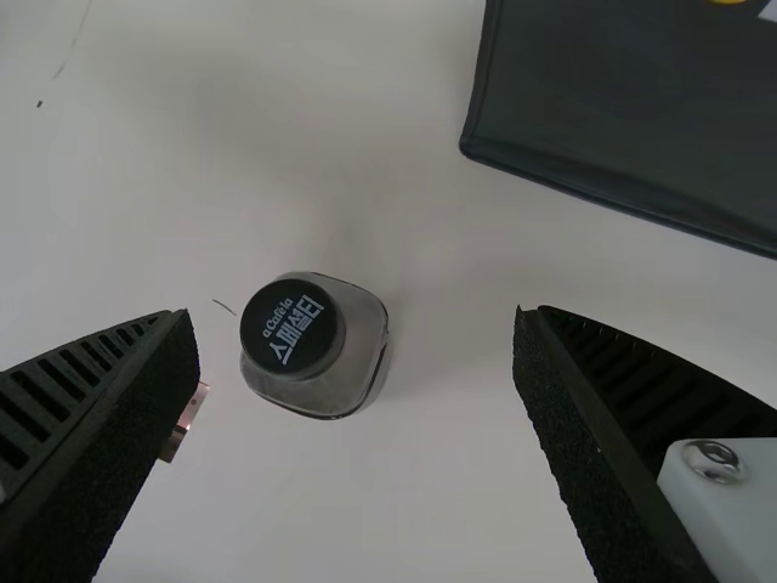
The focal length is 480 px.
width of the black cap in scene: 4.0 centimetres.
